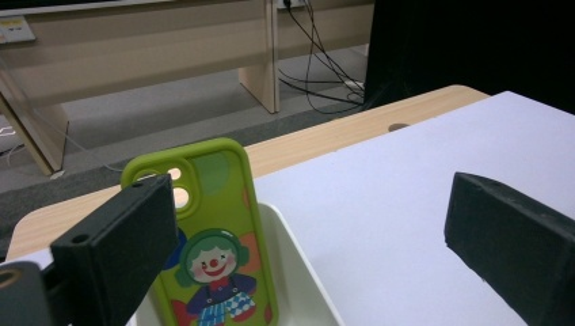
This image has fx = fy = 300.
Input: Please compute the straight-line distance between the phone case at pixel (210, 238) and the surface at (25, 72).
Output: about 1.508 meters
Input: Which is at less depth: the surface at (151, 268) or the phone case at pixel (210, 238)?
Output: the surface at (151, 268)
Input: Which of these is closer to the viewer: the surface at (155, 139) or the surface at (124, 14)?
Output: the surface at (124, 14)
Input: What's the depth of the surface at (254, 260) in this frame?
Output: about 0.203 meters
